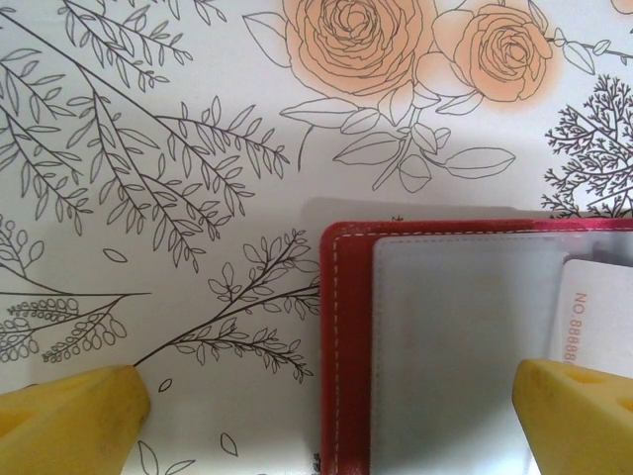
the red card holder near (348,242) height off gripper centerline, wrist view - Up 1.1 in.
axial distance tip to the red card holder - 0.7 in.
side shift to align with the red card holder - Right 0.2 in.
